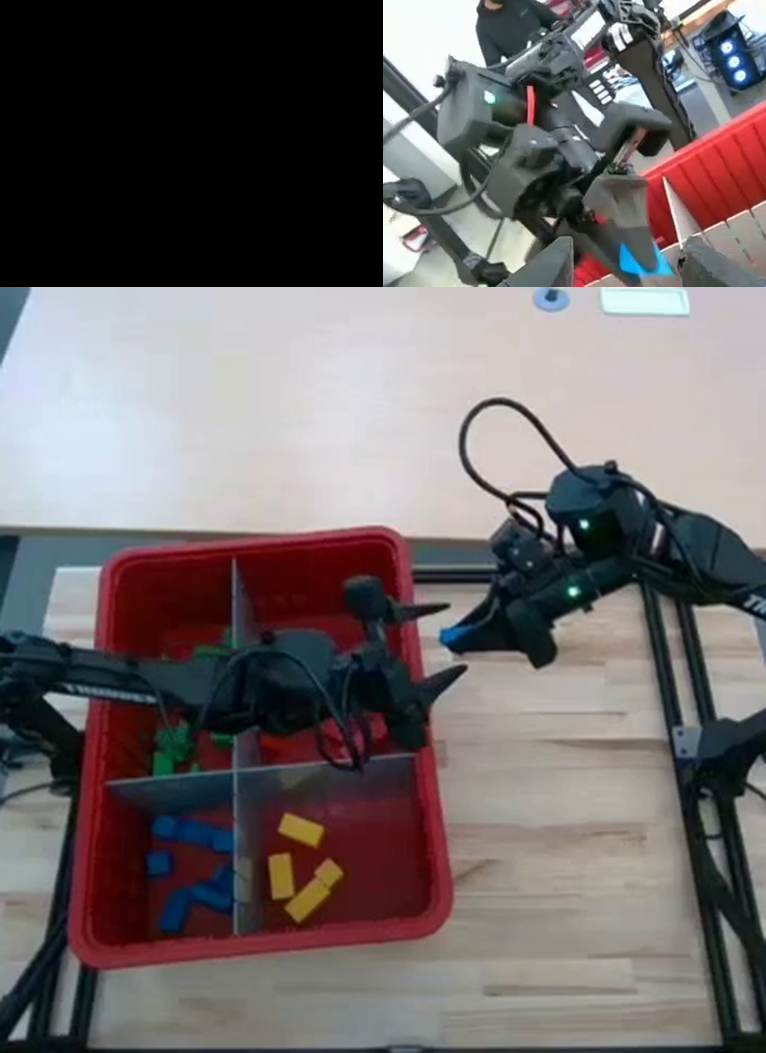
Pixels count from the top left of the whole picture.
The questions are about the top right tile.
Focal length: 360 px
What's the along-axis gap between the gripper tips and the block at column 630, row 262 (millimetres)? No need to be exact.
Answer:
approximately 152 mm
